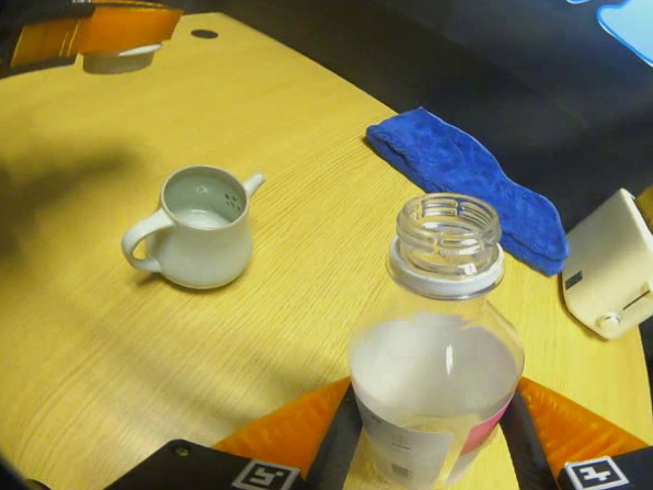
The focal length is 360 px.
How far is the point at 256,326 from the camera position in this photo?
0.808 feet

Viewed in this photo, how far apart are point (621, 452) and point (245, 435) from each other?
11.4 cm

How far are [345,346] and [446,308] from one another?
7.12 inches

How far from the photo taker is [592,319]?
33.1cm

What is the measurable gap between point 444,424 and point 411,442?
19 millimetres

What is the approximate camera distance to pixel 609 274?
30.3 cm

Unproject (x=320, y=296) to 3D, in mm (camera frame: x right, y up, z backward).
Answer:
(-6, -46, -280)

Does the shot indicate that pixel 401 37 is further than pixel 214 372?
Yes

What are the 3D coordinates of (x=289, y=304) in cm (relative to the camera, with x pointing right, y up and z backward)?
(-3.0, -5.1, -26.7)

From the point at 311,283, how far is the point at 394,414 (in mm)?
193

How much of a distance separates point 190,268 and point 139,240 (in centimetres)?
4.2

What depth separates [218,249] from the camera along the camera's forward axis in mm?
226

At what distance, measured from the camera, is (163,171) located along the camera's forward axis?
31.0cm

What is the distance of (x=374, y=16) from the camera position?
1.450 feet

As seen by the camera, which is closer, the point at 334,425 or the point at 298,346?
the point at 334,425

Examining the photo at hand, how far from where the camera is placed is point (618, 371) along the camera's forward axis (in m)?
0.317

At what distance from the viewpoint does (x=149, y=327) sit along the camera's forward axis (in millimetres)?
218

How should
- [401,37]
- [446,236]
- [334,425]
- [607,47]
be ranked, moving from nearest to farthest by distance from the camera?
[446,236], [334,425], [607,47], [401,37]

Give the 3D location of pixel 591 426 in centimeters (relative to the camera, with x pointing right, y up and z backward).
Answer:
(7.6, -6.8, -7.2)

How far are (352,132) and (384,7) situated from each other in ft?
0.811

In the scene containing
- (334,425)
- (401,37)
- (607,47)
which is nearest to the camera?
(334,425)

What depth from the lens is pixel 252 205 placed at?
1.049 feet

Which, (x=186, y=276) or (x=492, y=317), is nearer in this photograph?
(x=492, y=317)
